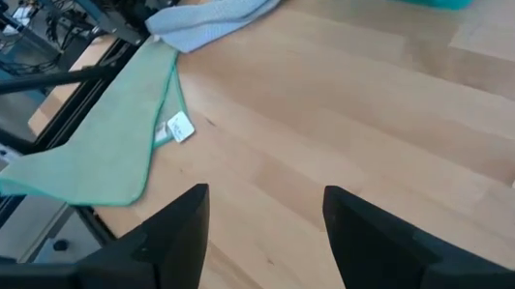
Determine how far the end effector tips are from the small white tag @ x=180, y=127. Answer in inches. Digits only.

17.1

